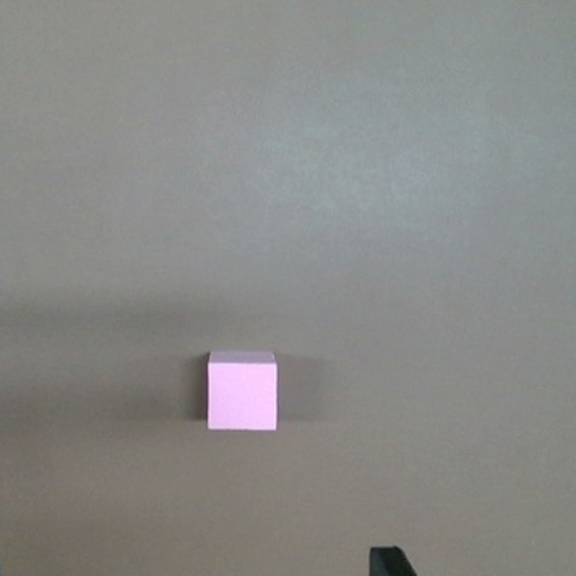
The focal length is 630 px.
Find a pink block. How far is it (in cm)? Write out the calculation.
Position in the image: (244, 377)
Opposite edges: (210, 390), (276, 390)
Apparent size = 276 - 210 = 66 px
True size ~ 5.7 cm
Depth = focal length * true size / apparent size = 630 * 5.7 / 66 = 54.4 cm
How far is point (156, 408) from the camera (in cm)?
61.3
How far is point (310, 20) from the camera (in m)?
0.551
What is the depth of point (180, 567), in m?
0.638
